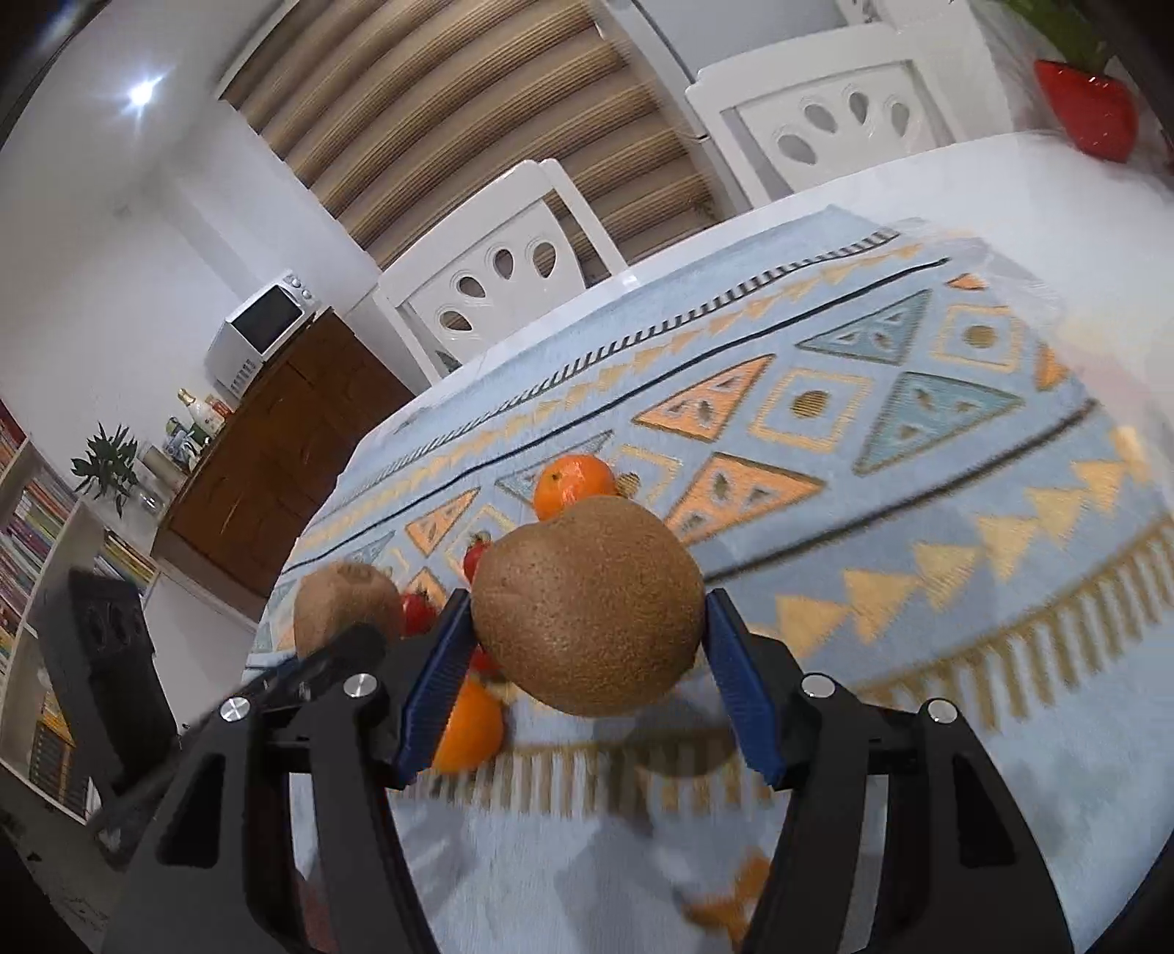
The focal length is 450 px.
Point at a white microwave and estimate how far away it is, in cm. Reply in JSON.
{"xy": [254, 332], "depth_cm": 124.3}
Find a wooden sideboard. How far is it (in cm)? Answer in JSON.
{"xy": [230, 531], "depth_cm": 99.1}
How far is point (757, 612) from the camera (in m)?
0.15
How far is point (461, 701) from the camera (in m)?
0.16
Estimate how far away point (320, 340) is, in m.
1.48
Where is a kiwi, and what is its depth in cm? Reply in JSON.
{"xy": [588, 604], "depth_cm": 9.3}
